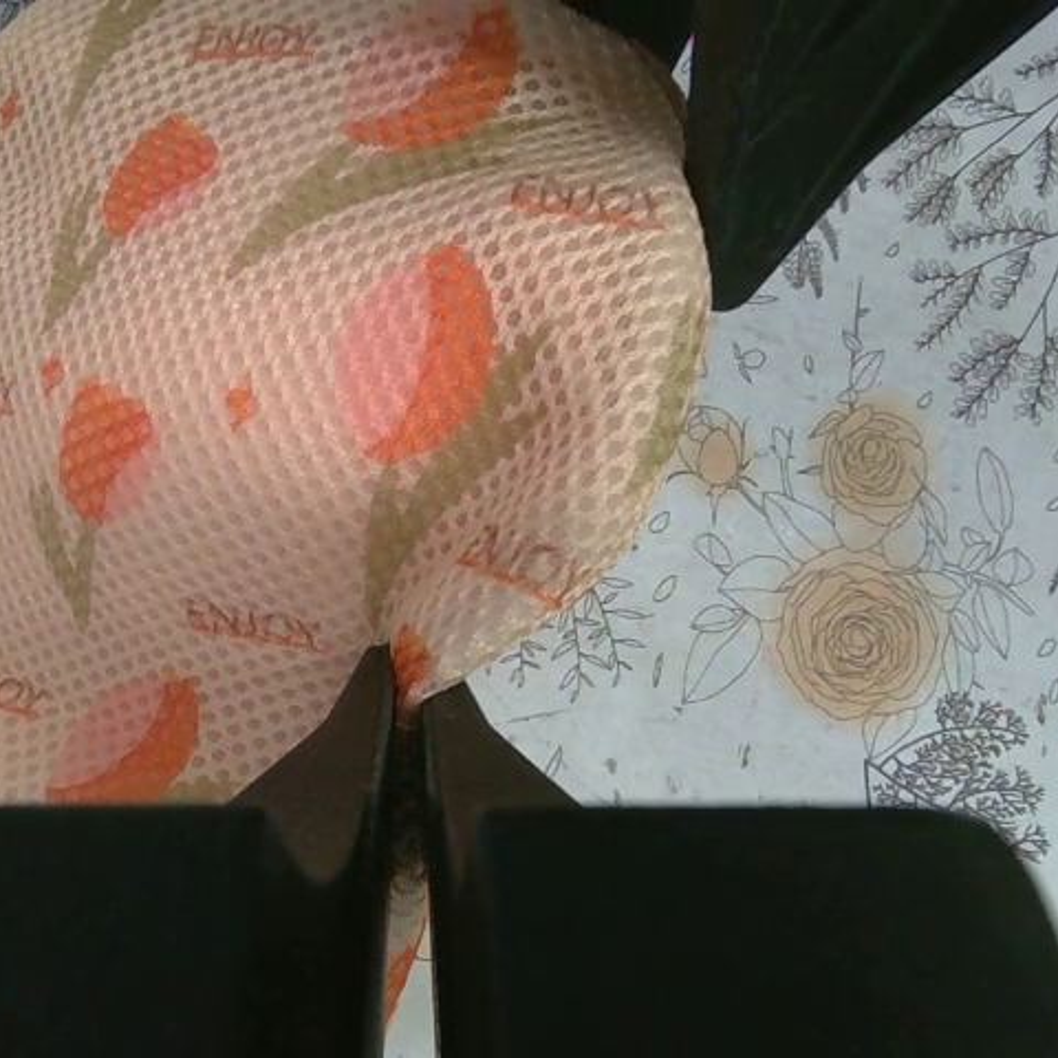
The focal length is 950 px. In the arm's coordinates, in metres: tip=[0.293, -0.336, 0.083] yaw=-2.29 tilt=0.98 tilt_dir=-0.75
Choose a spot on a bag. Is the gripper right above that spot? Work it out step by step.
Bag: pixel (214, 375)
Going straight down, the gripper lands at: (404, 653)
Gap right in the picture ~ -0.030 m
Gap up in the picture ~ 0.042 m
Picture right, in the arm's axes = (cos(yaw), sin(yaw)) = (cos(-2.29), sin(-2.29)) = (-0.659, -0.752)
Picture up, in the arm's axes = (-sin(yaw), cos(yaw)) = (0.752, -0.659)
Move = gap right * picture right + gap up * picture up = -0.030 * (-0.659, -0.752) + 0.042 * (0.752, -0.659) = (0.051, -0.005) m
Goal = tip + move = (0.293, -0.336) + (0.051, -0.005) = (0.344, -0.341) m
Distance to move = sqrt(0.051**2 + (-0.005)**2) = 0.051 m
Lined up (within 0.02 m)? 0.051 >= 0.02, so no
